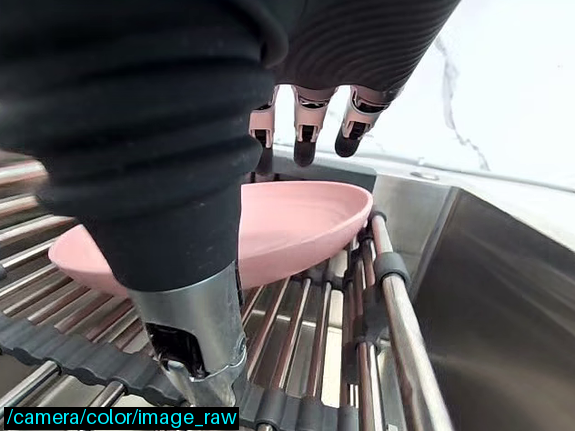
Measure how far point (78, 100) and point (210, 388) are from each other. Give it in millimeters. The straight-line distance between point (78, 100) and point (210, 388) is 71 mm.
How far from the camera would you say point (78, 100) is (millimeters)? Relative to the camera, point (78, 100) sits at a depth of 37 mm.
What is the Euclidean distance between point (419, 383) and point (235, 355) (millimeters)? A straight line from point (419, 383) to point (235, 355) would be 44 mm long.
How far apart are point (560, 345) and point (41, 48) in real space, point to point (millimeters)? The estimated distance from point (41, 48) to point (560, 345) is 216 mm.
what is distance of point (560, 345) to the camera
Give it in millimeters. The range from the camera to point (560, 345) is 138 mm.
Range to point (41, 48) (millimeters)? From the lens, point (41, 48) is about 34 mm away.
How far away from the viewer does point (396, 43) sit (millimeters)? Along the camera's viewing axis, point (396, 43) is 68 mm out.
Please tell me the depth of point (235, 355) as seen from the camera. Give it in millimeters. The estimated depth of point (235, 355) from the camera is 71 mm.
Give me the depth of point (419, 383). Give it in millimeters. The camera is separated from point (419, 383) by 52 mm.
